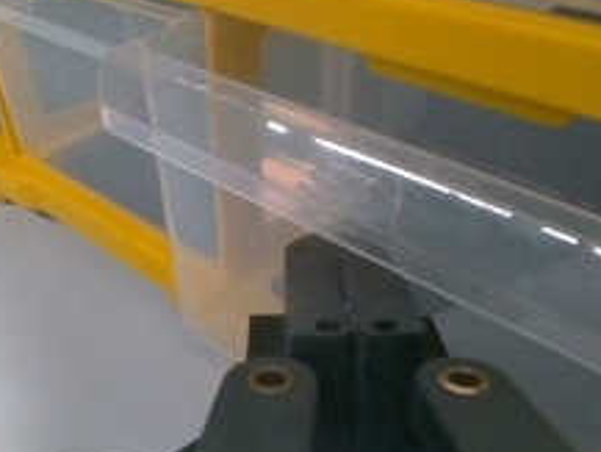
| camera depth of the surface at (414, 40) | 10.4cm |
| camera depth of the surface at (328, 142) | 8.2cm |
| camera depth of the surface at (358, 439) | 8.0cm |
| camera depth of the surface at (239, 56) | 13.1cm |
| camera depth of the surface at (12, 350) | 19.4cm |
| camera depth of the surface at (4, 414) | 17.4cm |
